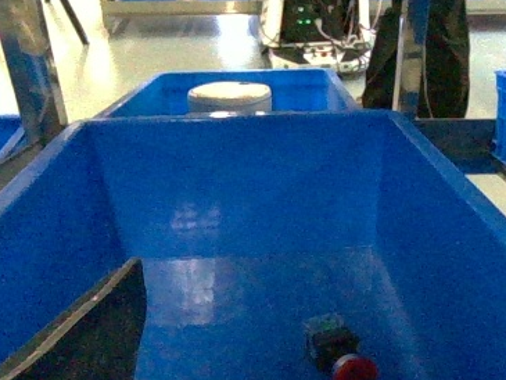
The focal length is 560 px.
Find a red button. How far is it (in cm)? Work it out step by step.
Position in the image: (350, 377)
Opposite edges: (332, 377), (376, 377)
Apparent size = 376 - 332 = 44 px
Real size ≈ 3.5 cm
Distance from the camera = focal length × real size / apparent size = 560 × 3.5 / 44 = 44.5 cm
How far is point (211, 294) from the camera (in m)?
0.581
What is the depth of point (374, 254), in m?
0.650
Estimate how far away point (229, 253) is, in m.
0.651
